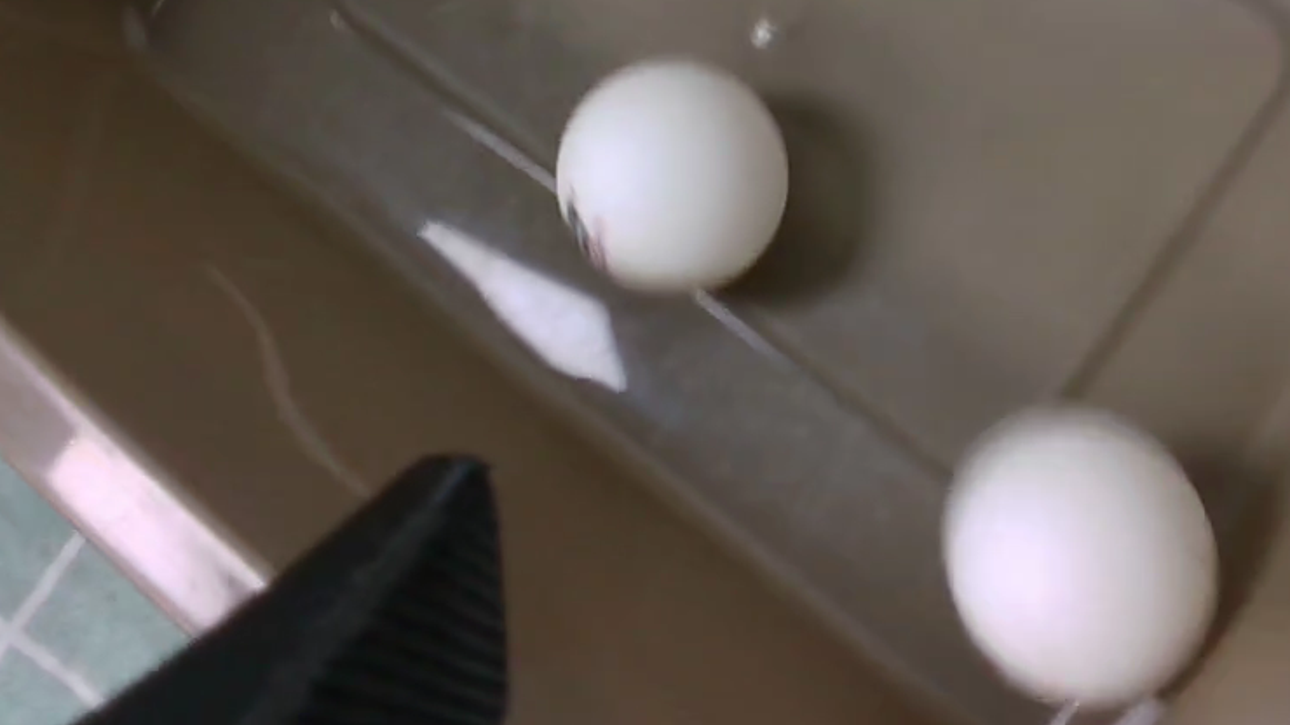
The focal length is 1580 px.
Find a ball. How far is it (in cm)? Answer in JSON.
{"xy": [668, 155], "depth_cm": 26.5}
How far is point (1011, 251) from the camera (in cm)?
28.9
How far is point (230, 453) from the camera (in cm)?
22.9
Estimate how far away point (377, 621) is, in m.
0.09
